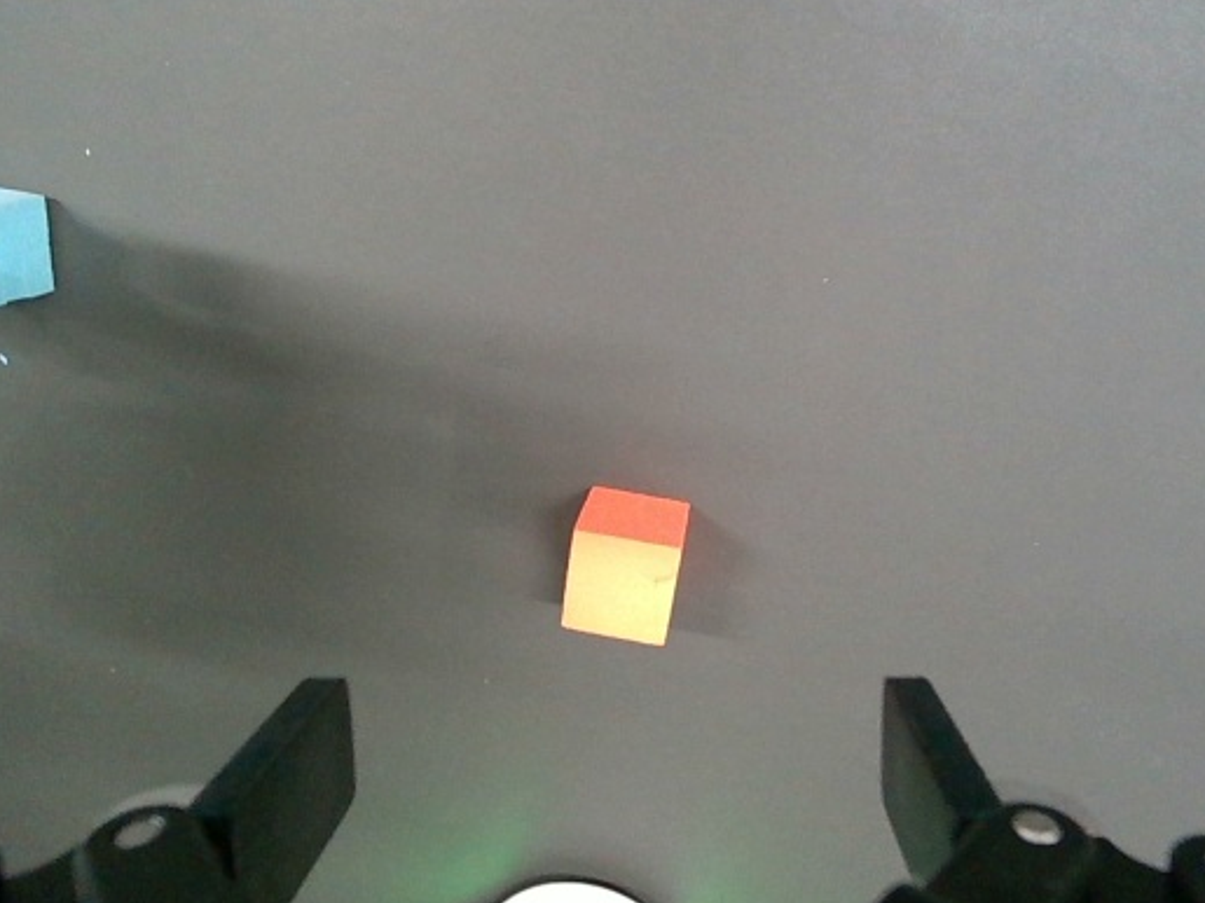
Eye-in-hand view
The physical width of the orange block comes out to 5.8 cm.
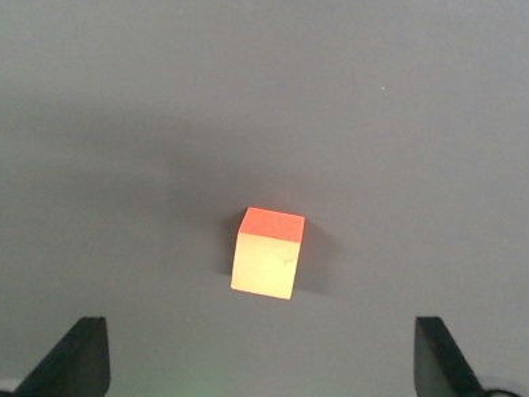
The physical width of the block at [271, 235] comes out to 5.9 cm.
